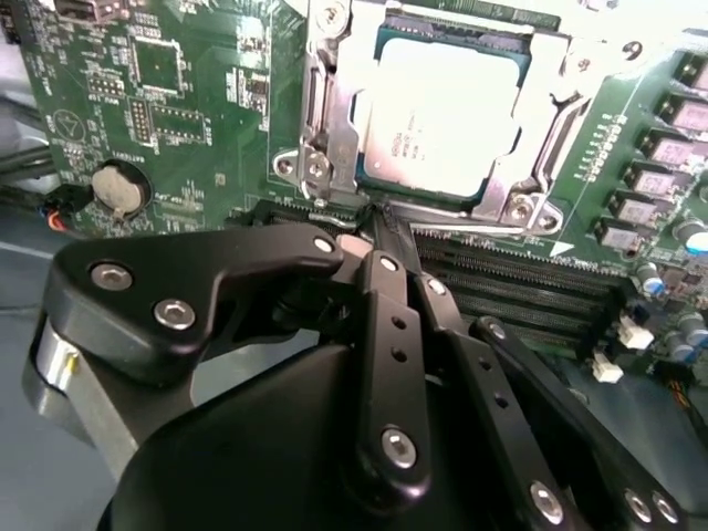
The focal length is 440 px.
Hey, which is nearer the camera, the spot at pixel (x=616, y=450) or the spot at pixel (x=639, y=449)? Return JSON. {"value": "spot at pixel (x=616, y=450)"}
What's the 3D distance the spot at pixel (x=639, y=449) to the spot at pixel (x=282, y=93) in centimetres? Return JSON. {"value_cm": 18.1}
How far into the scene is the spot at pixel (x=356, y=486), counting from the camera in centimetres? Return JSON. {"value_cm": 6.3}
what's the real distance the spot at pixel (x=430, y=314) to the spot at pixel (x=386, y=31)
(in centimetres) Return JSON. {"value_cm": 7.8}
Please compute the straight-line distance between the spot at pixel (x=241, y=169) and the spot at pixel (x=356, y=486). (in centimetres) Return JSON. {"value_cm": 12.7}
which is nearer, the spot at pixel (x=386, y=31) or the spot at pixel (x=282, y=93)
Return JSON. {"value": "spot at pixel (x=386, y=31)"}
